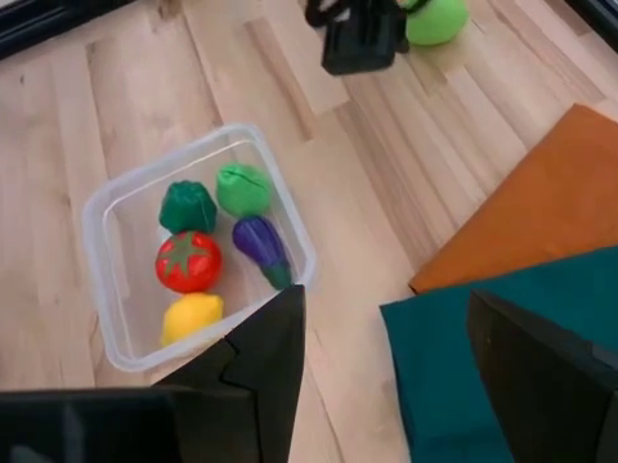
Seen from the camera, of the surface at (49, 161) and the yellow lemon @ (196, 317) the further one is the surface at (49, 161).
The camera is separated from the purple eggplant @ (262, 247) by 35.7 cm.
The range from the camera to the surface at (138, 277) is 41.2 cm.
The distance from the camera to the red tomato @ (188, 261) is 35.0 cm.
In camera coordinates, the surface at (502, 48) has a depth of 42.2 cm.
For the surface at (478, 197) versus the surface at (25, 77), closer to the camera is the surface at (478, 197).
